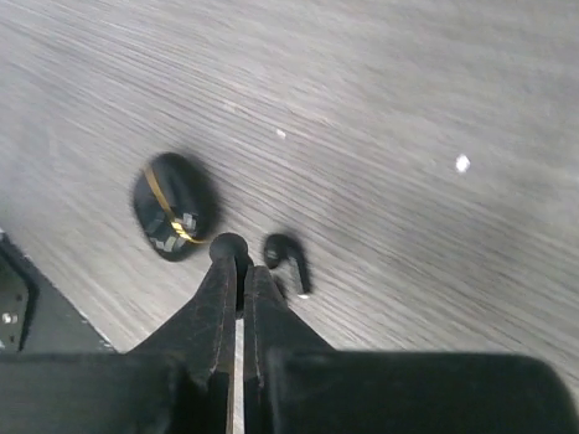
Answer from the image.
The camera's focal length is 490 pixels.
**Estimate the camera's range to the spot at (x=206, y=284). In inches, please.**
Measured from the camera, the spot at (x=206, y=284) is 5 inches away.

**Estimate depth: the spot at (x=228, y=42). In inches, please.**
In this image, the depth of the spot at (x=228, y=42) is roughly 9 inches.

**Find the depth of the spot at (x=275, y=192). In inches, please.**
Measured from the camera, the spot at (x=275, y=192) is 9 inches away.

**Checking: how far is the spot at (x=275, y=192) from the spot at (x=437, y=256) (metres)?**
The straight-line distance between the spot at (x=275, y=192) and the spot at (x=437, y=256) is 0.08 metres.

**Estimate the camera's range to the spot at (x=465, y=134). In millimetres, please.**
Seen from the camera, the spot at (x=465, y=134) lies at a depth of 176 millimetres.

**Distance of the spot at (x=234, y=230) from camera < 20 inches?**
Yes.

